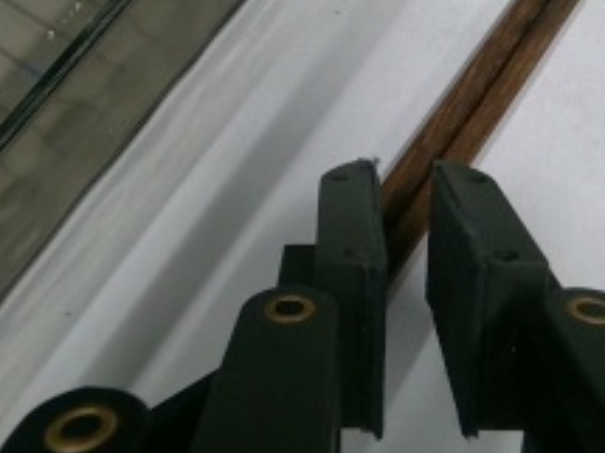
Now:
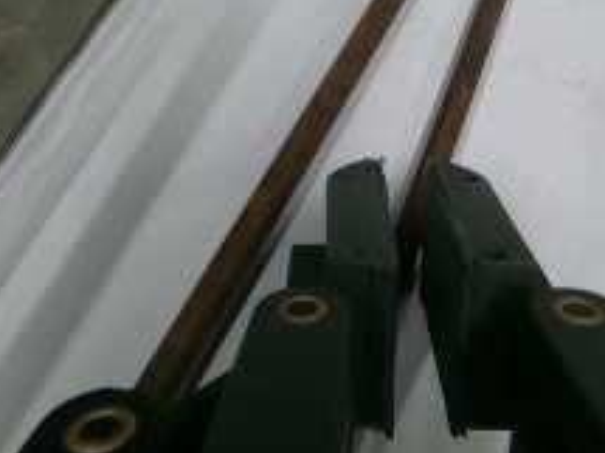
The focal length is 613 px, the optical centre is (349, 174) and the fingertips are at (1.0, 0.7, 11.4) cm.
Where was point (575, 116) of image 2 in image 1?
out of view
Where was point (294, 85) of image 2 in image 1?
[397, 120]
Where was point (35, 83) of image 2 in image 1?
[150, 93]
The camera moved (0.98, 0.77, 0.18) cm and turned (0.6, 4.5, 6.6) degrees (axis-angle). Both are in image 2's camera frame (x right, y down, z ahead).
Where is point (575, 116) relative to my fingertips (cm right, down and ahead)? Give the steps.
Same point in image 1: out of view, so can't triangulate
Estimated depth ≈ 12.3 cm
Right of the camera = (x − centre x) × depth ÷ focal length = (575 − 349) × 12.3 ÷ 613 = 4.5 cm
Down from the camera = (y − centre y) × depth ÷ focal length = (116 − 174) × 12.3 ÷ 613 = -1.2 cm
From the fingertips = (right, down, depth) − fingertips = (4.5, -1.2, 12.3) − (1.0, 0.7, 11.4) = (3.5, -1.9, 0.9) cm
Is that point where the fingertips would close? maybe
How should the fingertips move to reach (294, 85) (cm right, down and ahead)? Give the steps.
Same point in image 1: (397, 120)
Lens distortion: small
With the camera's turn undone = (397, 120) rotated by (-0.6, -4.5, -6.6) degrees = (343, 124)
Disparity in x = 343 − 294 = 49 px
Pixels from centre = 343 − 349 = -6 px
Depth = (focal length × move right − pixels from centre × move ahead) ÷ disparity = (613 × 0.98 − (-6) × 0.18) ÷ 49 = (600.74 − (-1.08)) ÷ 49 = 601.82 ÷ 49 = 12.3 cm
Right of the camera = (x − centre x) × depth ÷ focal length = (294 − 349) × 12.3 ÷ 613 = -1.1 cm
Down from the camera = (y − centre y) × depth ÷ focal length = (85 − 174) × 12.3 ÷ 613 = -1.8 cm
From the fingertips = (right, down, depth) − fingertips = (-1.1, -1.8, 12.3) − (1.0, 0.7, 11.4) = (-2.1, -2.5, 0.9) cm
Is that point where the fingertips would close? no
